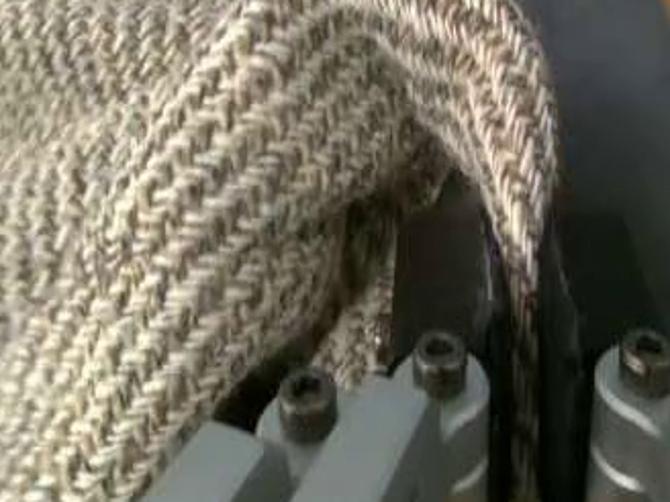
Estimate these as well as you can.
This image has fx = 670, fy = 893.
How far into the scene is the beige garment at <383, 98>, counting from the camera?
about 0.144 m

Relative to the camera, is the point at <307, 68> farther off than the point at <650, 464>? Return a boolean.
true

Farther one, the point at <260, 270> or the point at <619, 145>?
the point at <619, 145>

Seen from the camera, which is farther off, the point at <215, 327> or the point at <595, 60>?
the point at <595, 60>

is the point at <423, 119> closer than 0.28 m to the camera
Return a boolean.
true

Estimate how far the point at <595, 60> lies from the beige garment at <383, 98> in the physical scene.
about 0.096 m

